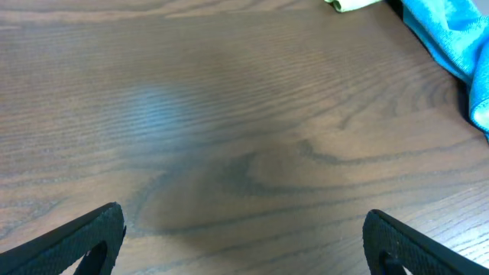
(1) Could you work out how far sideways the hand has to go to line up with the blue cloth at 447,22?
Options: right 0.272 metres | left 0.272 metres
Solution: right 0.272 metres
(2) Forward gap along the approach axis between gripper tips and the blue cloth at 447,22?
Options: 0.137 metres | 0.292 metres
Solution: 0.292 metres
(3) I'm the arm. In my wrist camera, how far is the blue cloth at 447,22 above or below where I'm pointing?
Options: up 0.074 metres | down 0.074 metres
Solution: up 0.074 metres
